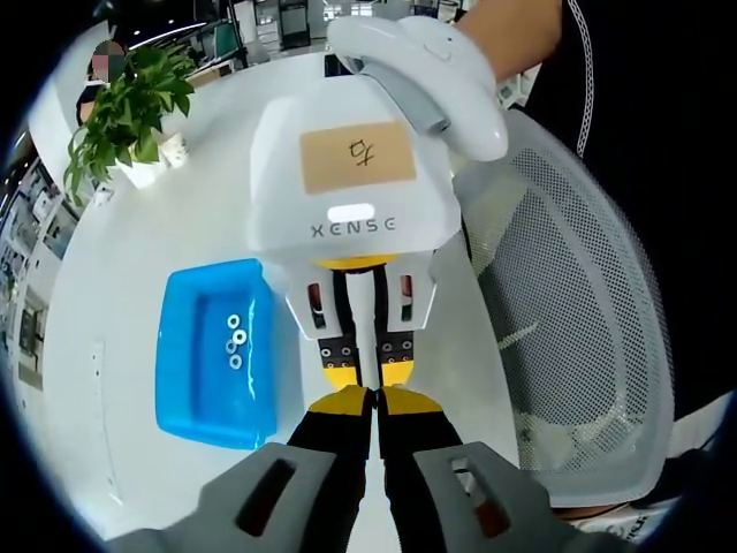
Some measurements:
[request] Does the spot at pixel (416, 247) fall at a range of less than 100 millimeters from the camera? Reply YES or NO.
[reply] YES.
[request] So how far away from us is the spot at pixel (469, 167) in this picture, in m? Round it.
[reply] 0.29 meters.
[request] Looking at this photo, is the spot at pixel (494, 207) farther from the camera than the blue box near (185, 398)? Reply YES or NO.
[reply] YES.
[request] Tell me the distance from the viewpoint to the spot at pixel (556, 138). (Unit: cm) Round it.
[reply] 17 centimeters.
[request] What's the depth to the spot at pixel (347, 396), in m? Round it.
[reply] 0.10 meters.
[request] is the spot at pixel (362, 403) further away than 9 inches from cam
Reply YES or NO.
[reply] NO.
